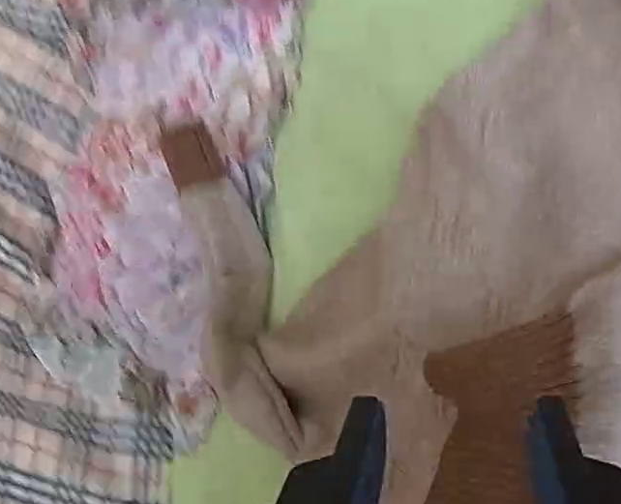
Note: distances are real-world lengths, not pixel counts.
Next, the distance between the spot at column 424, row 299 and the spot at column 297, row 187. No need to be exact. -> It's about 24 centimetres.
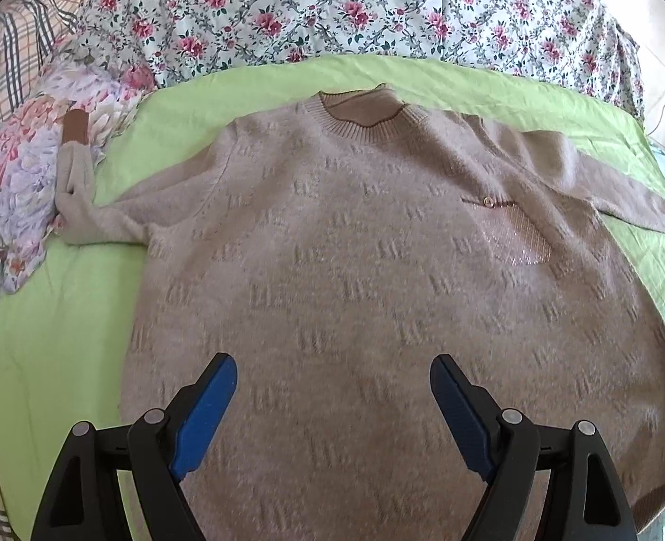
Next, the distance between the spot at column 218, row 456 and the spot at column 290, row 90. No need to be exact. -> It's about 46 centimetres.
